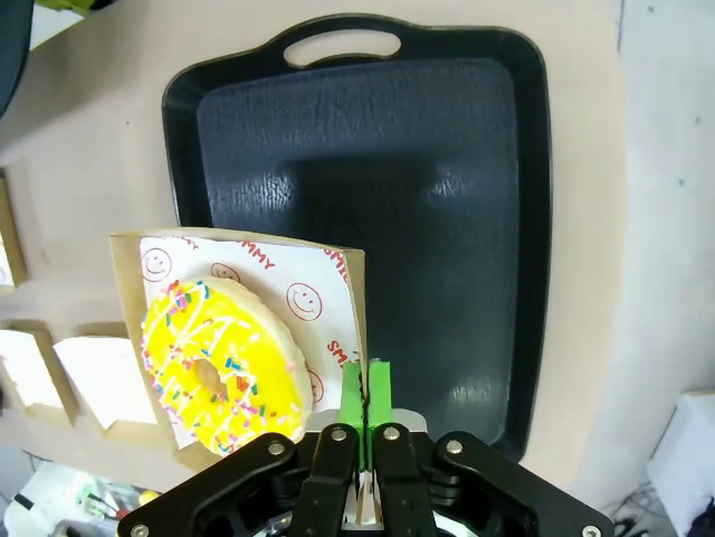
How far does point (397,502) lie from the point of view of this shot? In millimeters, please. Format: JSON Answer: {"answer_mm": 84}
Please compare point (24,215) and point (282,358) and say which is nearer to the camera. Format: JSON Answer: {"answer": "point (282,358)"}
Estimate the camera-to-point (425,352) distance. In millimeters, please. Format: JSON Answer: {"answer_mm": 346}
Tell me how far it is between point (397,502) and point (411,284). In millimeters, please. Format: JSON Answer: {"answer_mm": 248}
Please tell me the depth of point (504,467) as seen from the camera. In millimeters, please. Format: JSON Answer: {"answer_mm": 95}
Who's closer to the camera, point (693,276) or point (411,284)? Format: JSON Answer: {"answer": "point (411,284)"}
